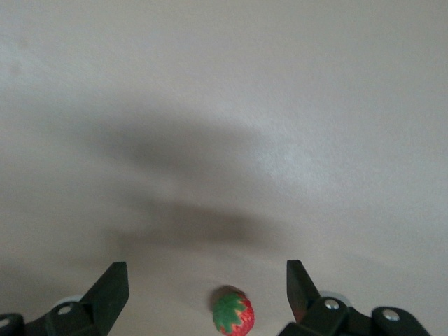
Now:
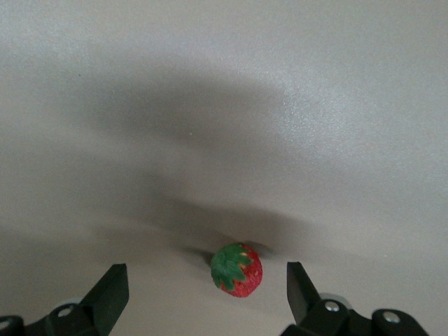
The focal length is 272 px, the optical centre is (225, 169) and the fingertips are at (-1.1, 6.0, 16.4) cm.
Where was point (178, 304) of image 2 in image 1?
out of view
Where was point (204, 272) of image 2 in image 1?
[205, 316]
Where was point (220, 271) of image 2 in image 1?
[220, 317]
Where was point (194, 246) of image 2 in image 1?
[196, 286]
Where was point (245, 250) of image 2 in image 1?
[240, 298]
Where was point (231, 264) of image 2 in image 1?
[229, 310]
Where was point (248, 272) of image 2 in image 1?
[243, 317]
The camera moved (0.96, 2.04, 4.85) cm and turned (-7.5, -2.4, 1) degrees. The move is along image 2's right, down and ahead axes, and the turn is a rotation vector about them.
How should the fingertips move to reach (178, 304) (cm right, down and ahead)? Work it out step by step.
In image 1: out of view, so can't triangulate
Depth by eye ≈ 18.8 cm
Right of the camera ≈ -3.3 cm
Down from the camera ≈ 9.5 cm
From the fingertips = (right, down, depth) - fingertips = (-3.3, 9.5, 18.8) - (-1.1, 6.0, 16.4) = (-2.2, 3.5, 2.4) cm
Between the fingers? no
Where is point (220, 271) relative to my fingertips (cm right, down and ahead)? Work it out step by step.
In image 1: (220, 317)
Lens distortion: small
Without the rotation = (220, 317) rotated by (7.5, 2.4, -1) degrees = (234, 274)
Disparity in x = 234 - 220 = 14 px
Pixels from centre = 234 - 225 = 9 px
Depth = (focal length × move right - pixels from centre × move ahead) / disparity = (272 × 0.96 - 9 × 4.85) / 14 = (261.12 - 43.65) / 14 = 217.47 / 14 = 15.5 cm
Right of the camera = (x - centre x) × depth / focal length = (220 - 225) × 15.5 / 272 = -0.3 cm
Down from the camera = (y - centre y) × depth / focal length = (271 - 169) × 15.5 / 272 = 5.8 cm
From the fingertips = (right, down, depth) - fingertips = (-0.3, 5.8, 15.5) - (-1.1, 6.0, 16.4) = (0.8, -0.2, -0.9) cm
Between the fingers? yes
